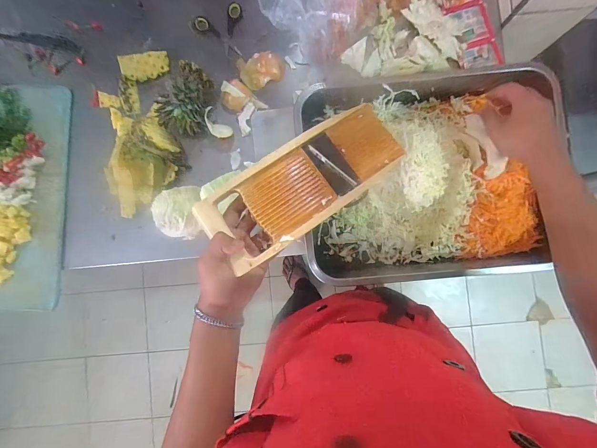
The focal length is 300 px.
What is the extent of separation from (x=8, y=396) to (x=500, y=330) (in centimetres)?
207.8

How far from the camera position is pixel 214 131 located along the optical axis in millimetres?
569

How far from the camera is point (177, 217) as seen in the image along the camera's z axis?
1.743 feet

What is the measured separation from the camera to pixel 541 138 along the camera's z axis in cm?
41.0

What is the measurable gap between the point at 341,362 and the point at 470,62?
59.5cm

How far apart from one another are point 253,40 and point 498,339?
1456mm

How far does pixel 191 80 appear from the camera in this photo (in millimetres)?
531

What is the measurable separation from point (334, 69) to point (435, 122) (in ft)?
0.692

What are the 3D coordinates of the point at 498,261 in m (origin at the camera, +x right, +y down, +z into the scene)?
(0.382, 0.072, 0.576)

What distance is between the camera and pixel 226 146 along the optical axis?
58.5 cm

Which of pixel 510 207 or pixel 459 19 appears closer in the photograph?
pixel 510 207

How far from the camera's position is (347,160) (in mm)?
398

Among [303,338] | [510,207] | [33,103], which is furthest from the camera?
[33,103]

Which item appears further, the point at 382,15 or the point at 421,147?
the point at 382,15

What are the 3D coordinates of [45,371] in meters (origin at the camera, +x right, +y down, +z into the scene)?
(-1.098, 0.641, 1.314)

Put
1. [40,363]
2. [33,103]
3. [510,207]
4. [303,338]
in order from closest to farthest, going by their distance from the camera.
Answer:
[303,338]
[510,207]
[33,103]
[40,363]

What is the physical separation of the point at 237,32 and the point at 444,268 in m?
0.607

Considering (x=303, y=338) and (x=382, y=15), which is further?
(x=382, y=15)

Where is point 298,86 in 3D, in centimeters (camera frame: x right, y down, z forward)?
(0.1, -26.7, 58.6)

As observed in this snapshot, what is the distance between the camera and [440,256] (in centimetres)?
54.9

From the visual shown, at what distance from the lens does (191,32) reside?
1.948ft

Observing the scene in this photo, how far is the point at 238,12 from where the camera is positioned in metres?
0.599

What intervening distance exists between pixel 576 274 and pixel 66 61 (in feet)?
2.964
